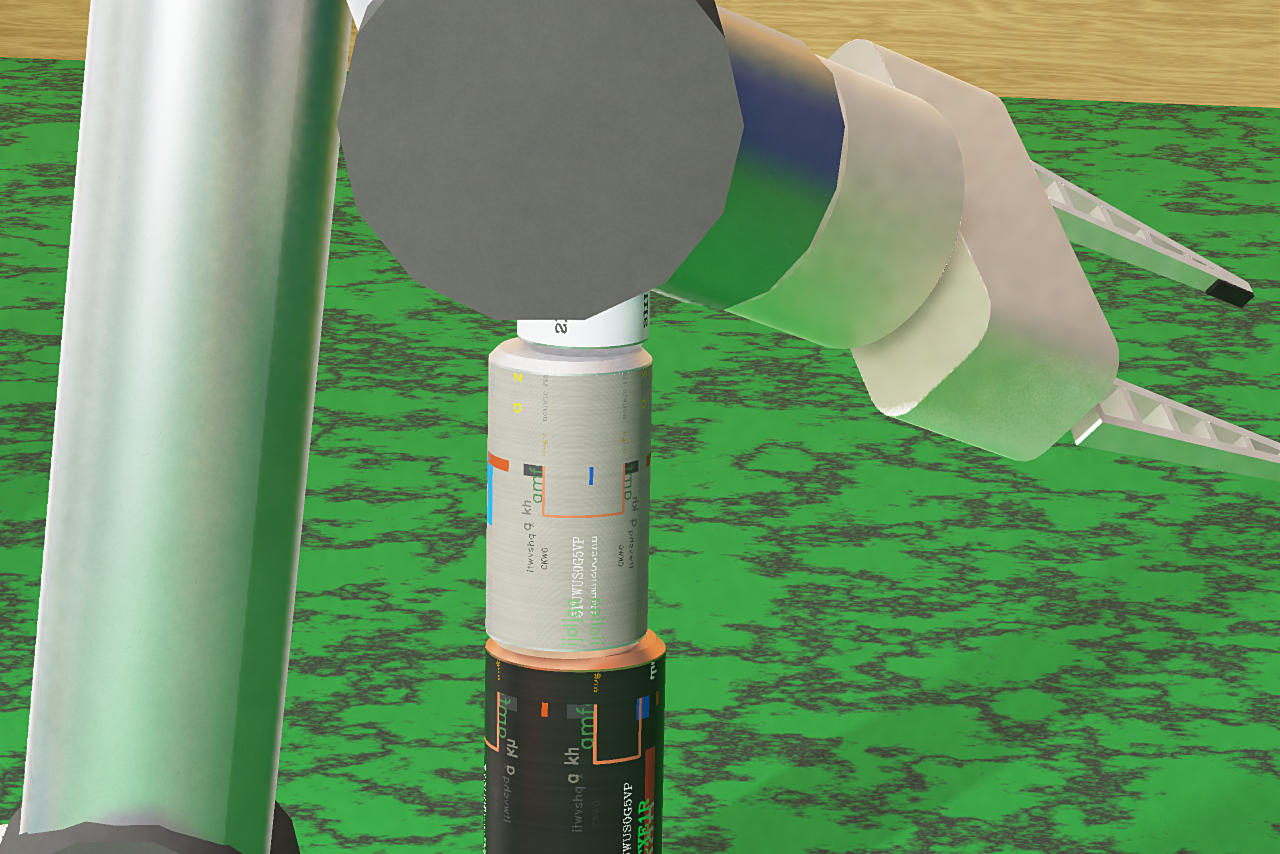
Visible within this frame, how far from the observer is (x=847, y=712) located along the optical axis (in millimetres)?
2210

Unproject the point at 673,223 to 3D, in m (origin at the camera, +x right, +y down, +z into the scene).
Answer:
(0.008, -0.049, 1.041)

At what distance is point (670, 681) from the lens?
88.98 inches

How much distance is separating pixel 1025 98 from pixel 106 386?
127.32 inches

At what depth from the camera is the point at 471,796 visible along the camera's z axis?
2.058 metres

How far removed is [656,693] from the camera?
1.777 meters

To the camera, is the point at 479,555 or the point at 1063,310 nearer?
the point at 1063,310

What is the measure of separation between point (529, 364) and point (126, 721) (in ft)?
1.644

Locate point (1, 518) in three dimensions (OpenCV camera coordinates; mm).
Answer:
(-378, 54, 2581)

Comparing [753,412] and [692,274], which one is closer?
[692,274]

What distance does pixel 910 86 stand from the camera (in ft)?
3.863

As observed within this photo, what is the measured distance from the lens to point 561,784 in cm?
176.4

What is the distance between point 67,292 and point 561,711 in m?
0.539

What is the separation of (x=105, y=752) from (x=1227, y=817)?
90.4cm

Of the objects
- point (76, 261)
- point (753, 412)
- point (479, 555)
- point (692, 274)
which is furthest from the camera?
point (753, 412)

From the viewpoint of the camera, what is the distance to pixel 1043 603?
2.431 metres

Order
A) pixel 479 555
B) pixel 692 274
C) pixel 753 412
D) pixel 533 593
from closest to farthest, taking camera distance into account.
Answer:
pixel 692 274
pixel 533 593
pixel 479 555
pixel 753 412

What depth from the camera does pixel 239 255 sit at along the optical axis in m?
1.227

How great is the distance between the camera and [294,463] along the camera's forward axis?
4.132ft

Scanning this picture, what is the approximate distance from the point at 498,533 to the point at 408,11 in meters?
0.739

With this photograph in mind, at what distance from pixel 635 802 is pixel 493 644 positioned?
0.087 meters

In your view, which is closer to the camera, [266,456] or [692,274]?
[692,274]

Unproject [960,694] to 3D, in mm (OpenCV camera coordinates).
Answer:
(165, 138, 2246)
